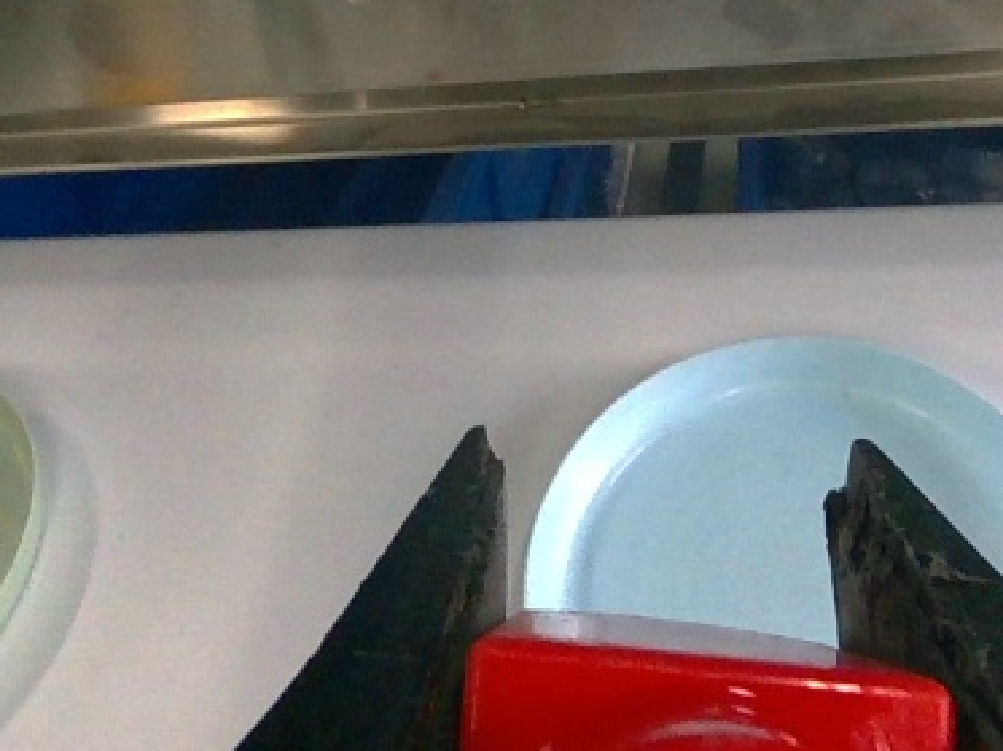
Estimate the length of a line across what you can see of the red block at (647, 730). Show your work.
Real span ≈ 3.3 cm
Opposite edges: (461, 730), (953, 730)
Span in pixels = 953 - 461 = 492 px
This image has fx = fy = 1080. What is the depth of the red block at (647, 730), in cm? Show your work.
Distance = focal length · real span / span in pixels = 1080 · 3.3 / 492 = 7.2 cm
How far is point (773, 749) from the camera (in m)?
0.066
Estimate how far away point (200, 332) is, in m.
0.503
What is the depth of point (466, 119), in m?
0.424
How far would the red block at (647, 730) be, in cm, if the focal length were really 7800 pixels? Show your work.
Distance = focal length · real span / span in pixels = 7800 · 3.3 / 492 = 52.3 cm
